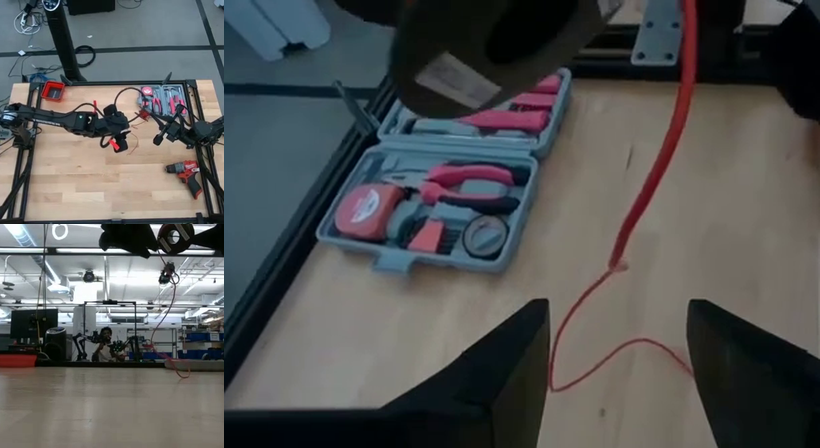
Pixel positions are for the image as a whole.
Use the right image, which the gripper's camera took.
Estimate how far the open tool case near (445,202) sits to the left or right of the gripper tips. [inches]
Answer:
That's 5.6 in left.
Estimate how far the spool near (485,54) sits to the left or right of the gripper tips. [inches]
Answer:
That's 1.2 in left.
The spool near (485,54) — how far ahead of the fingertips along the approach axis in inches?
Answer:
It's 0.3 in.
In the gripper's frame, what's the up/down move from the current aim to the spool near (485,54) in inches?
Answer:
Estimate: 2.5 in up.
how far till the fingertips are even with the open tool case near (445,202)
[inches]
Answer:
About 12.2 in along the axis.
